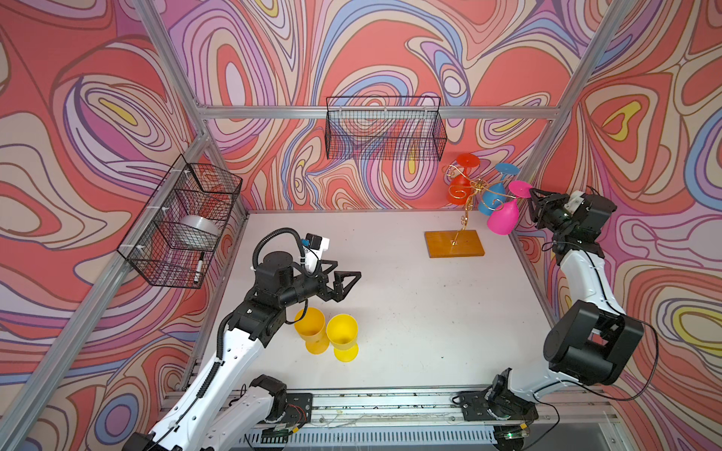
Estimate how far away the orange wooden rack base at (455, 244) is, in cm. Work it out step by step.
Edges: (427, 245), (483, 242)
Actual size ≈ 22.4 cm
Size in pixels = √((483 - 427)² + (245 - 242)²) = 56 px
Focal length ≈ 280 px
Depth = focal length × actual size / size in pixels = 280 × 22.4 / 56 = 112.0 cm
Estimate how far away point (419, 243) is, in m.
1.123
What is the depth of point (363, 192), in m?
1.213
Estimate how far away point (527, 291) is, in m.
0.992
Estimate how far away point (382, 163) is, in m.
1.112
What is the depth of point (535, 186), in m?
1.093
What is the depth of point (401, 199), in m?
1.245
